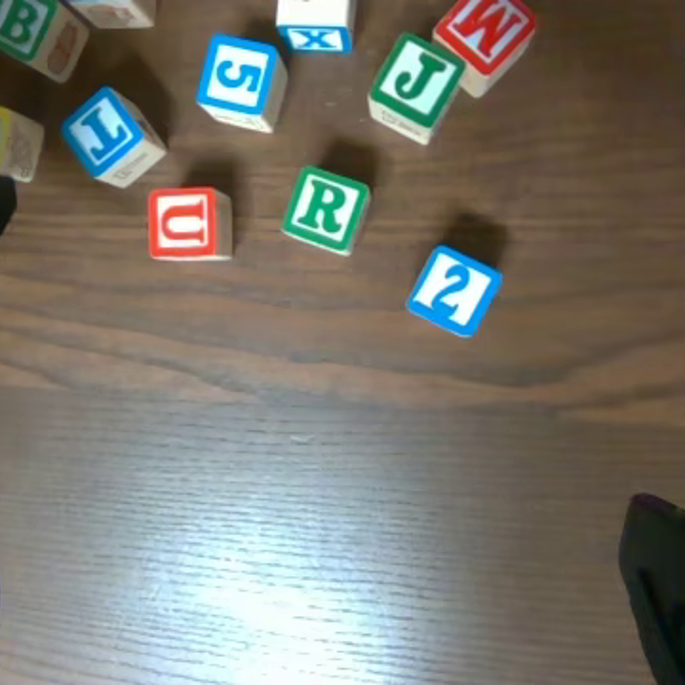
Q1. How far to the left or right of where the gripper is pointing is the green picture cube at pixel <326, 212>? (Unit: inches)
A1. Right 0.6 inches

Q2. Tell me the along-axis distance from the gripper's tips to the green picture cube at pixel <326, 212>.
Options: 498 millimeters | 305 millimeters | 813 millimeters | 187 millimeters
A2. 187 millimeters

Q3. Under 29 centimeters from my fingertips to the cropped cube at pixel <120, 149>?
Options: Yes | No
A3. Yes

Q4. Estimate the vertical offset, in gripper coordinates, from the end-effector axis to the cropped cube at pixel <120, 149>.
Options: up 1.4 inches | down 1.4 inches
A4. up 1.4 inches

